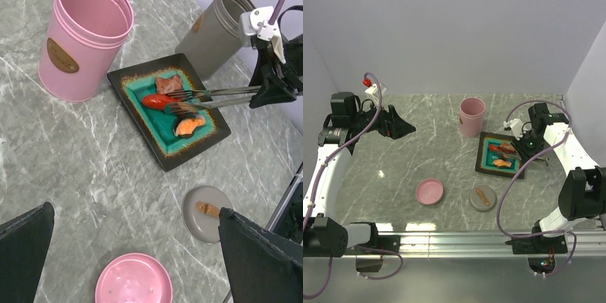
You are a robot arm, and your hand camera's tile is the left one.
[request] Which is the closer one to the gripper tips, the food at <158, 101> or the pink lid at <133, 295>?
[A] the pink lid [B] the food
[reply] A
[request] The pink canister at <85, 51>: left or right of the hand?
[A] right [B] left
[reply] B
[request] If we only count the gripper's forward direction, how far is the pink canister at <85, 51> from the fingertips?
[A] 45.3 centimetres [B] 29.1 centimetres [C] 70.7 centimetres
[reply] B
[request] From the fingertips, how far forward (along the gripper axis) is the teal tray at <141, 119>?
[A] 18.3 centimetres [B] 33.4 centimetres [C] 10.0 centimetres [D] 60.9 centimetres
[reply] B
